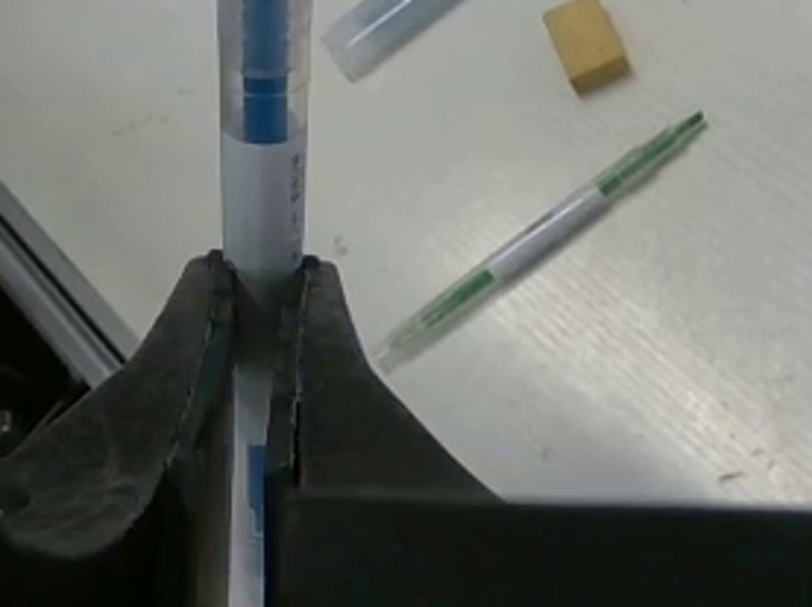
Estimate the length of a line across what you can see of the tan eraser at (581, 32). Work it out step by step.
Physical size ≈ 3.6 cm
Endpoints: (566, 1), (608, 85)
Apparent size = √((608 − 566)² + (85 − 1)²) = 94 px
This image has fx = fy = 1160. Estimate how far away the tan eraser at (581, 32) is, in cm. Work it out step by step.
Distance from the camera = focal length × physical size ÷ apparent size = 1160 × 3.6 ÷ 94 = 44.4 cm
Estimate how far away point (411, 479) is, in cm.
7.9
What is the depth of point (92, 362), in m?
0.474
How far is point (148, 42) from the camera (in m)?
0.544
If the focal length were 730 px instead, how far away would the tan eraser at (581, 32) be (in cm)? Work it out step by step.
Distance from the camera = focal length × physical size ÷ apparent size = 730 × 3.6 ÷ 94 = 28.0 cm
